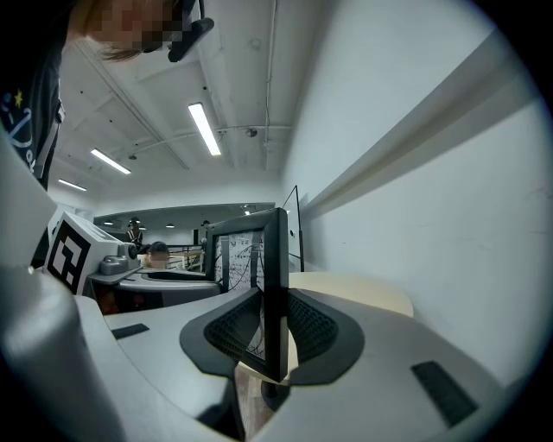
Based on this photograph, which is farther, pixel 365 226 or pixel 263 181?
pixel 263 181

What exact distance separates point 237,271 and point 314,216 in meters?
1.809

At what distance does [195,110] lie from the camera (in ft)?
4.430

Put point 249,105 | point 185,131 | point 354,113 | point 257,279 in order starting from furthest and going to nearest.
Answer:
1. point 185,131
2. point 249,105
3. point 354,113
4. point 257,279

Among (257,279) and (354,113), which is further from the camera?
(354,113)

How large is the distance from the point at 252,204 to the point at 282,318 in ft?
12.167

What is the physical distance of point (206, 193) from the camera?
134.91 inches

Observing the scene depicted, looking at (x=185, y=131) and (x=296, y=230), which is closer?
(x=296, y=230)

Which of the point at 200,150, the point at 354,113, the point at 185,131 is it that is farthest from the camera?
the point at 200,150

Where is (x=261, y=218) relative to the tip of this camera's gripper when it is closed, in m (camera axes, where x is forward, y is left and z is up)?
(0.008, 0.006, 0.055)

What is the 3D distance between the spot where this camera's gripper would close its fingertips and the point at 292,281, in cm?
90.5

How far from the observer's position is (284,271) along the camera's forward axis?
0.105 m

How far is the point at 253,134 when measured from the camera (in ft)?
6.667

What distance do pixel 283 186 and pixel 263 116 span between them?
1.674 m

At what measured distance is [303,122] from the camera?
5.015 ft

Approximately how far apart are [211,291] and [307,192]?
1.647 meters

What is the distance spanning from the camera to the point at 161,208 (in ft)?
10.270

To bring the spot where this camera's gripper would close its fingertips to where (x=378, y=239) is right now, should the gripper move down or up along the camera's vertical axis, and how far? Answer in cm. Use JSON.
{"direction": "down", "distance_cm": 6.8}

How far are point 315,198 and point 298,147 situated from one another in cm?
98.7

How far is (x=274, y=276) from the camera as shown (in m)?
0.104

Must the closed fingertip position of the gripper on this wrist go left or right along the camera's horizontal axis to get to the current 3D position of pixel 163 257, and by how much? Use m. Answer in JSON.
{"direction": "left", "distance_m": 1.003}

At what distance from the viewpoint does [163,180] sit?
10.557 feet

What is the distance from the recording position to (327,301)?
0.078 meters

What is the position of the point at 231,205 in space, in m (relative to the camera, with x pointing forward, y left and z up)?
(3.619, 1.285, 0.465)

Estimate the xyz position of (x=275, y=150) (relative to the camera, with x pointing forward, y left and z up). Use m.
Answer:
(2.898, 0.013, 1.697)

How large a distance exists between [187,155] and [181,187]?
956 mm

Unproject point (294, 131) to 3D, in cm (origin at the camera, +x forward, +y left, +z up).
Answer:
(201.7, -32.5, 158.1)
